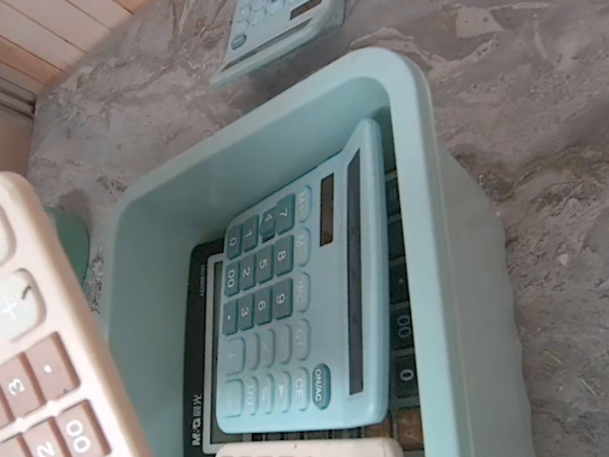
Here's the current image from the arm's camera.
How much more remote from the camera is the surface at (453, 81) than the surface at (546, 272)? Reply in plain English.
The surface at (453, 81) is 74 mm farther back.
How much more remote from the camera is the surface at (10, 97) than the surface at (89, 404)? Reply in plain English.
The surface at (10, 97) is 721 mm farther back.
How much more remote from the camera is the surface at (326, 284) than the surface at (67, 448)? Reply in plain English.
The surface at (326, 284) is 73 mm farther back.
Could you tell me how far apart the surface at (546, 272) and the surface at (273, 366) really are? Reply in plain English.
Approximately 159 mm.
Check: the surface at (273, 366) nearer than 200 mm to camera? Yes or no?
No
What's the spatial distance between the surface at (326, 284) and the surface at (10, 97)? Reply in plain English.
Around 824 mm, point to point.
Tell me how far it is between the surface at (89, 404) and the surface at (67, 448). Reply in plain English.
Roughly 19 mm.
